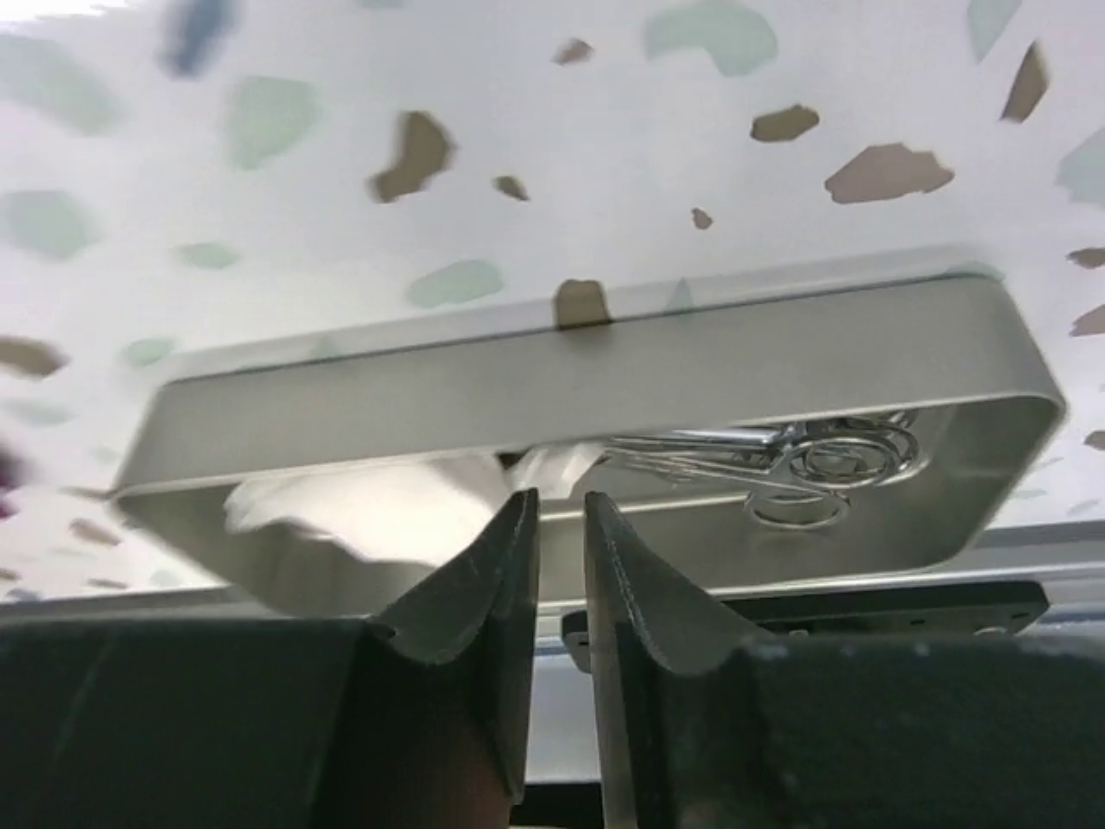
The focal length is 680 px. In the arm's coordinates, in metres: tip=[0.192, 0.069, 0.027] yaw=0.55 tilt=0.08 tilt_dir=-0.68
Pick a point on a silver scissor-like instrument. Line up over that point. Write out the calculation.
Silver scissor-like instrument: at (800, 470)
Going straight down, the gripper lands at: (558, 436)
Offset right in the picture ≈ 0.063 m
Offset up in the picture ≈ -0.021 m
Picture right, in the arm's axes = (cos(yaw), sin(yaw)) = (cos(0.55), sin(0.55)) = (0.853, 0.523)
Picture up, in the arm's axes = (-sin(yaw), cos(yaw)) = (-0.523, 0.853)
Move = offset right * picture right + offset up * picture up = 0.063 * (0.853, 0.523) + (-0.021) * (-0.523, 0.853) = (0.065, 0.015) m
Target = tip + move = (0.192, 0.069) + (0.065, 0.015) = (0.257, 0.084) m
Length of the move = sqrt(0.065^2 + 0.015^2) = 0.067 m
Lined up already (within 0.02 m)? 0.067 >= 0.02, so no
